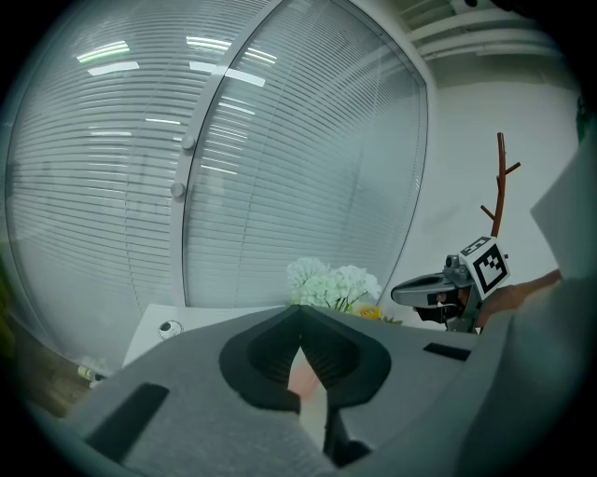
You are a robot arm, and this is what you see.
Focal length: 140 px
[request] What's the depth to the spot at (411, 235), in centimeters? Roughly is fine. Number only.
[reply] 76
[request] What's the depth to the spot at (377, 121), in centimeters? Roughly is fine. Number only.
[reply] 46
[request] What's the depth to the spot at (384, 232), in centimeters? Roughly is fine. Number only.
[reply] 68
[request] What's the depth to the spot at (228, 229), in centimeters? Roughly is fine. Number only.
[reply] 36
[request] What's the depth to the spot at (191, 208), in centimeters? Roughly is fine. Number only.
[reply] 30
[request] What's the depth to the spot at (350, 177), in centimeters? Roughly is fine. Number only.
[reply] 48
